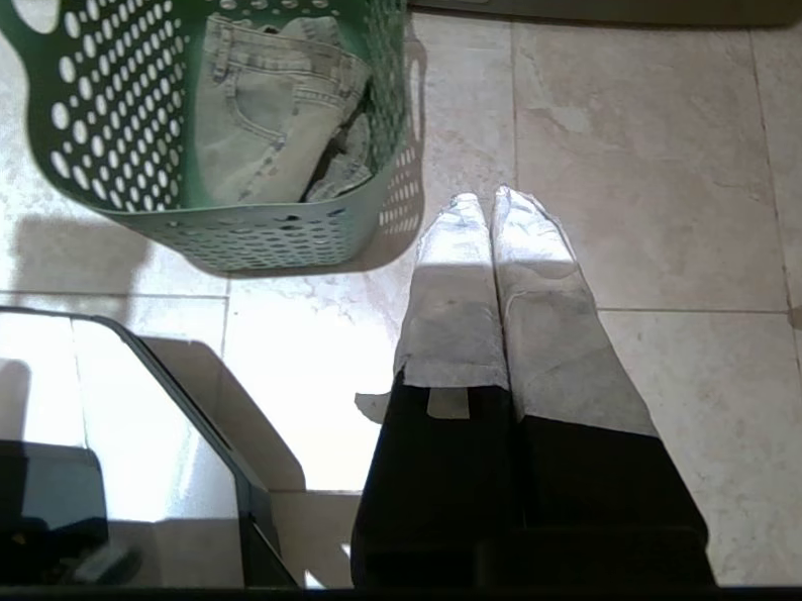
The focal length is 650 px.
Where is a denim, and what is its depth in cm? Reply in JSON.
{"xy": [270, 116], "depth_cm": 70.6}
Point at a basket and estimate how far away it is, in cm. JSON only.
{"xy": [118, 97], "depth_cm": 60.3}
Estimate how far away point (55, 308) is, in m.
0.722
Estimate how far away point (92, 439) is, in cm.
45.9
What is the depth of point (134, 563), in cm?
43.9
